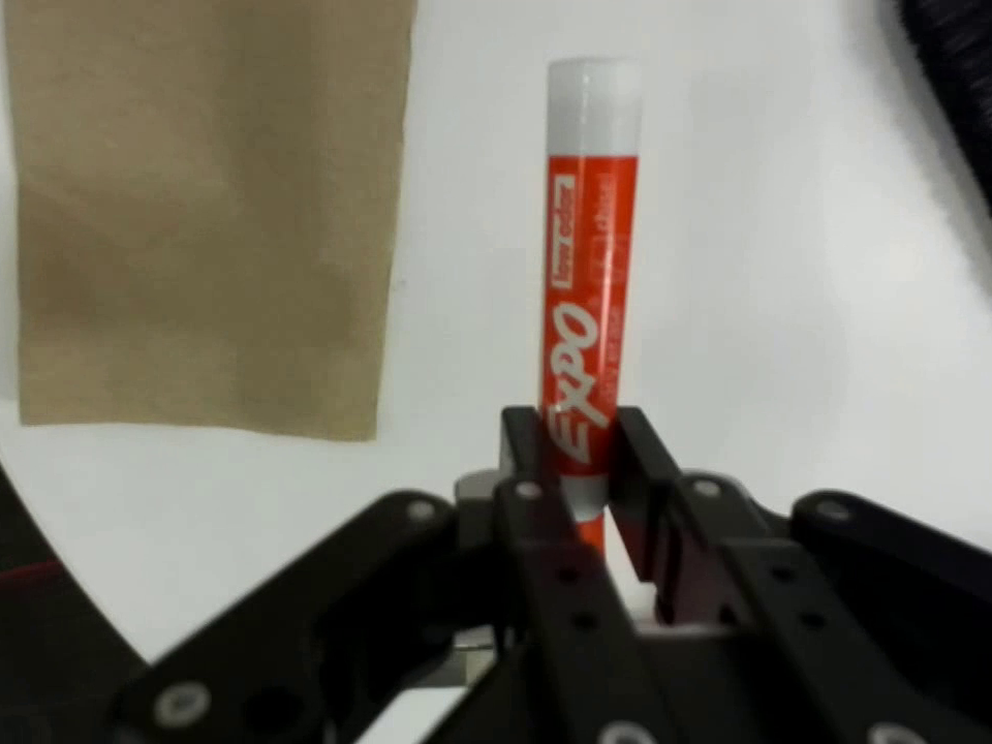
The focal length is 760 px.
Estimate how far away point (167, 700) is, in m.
0.082
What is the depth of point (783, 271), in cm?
23.2
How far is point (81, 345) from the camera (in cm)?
22.7
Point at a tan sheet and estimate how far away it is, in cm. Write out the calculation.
Location: (210, 227)
Edge pixels: (17, 221), (396, 221)
Size in the image = 396 − 17 = 379 px
Actual size ≈ 10.8 cm
Depth = focal length × actual size ÷ size in the image = 760 × 10.8 ÷ 379 = 21.7 cm
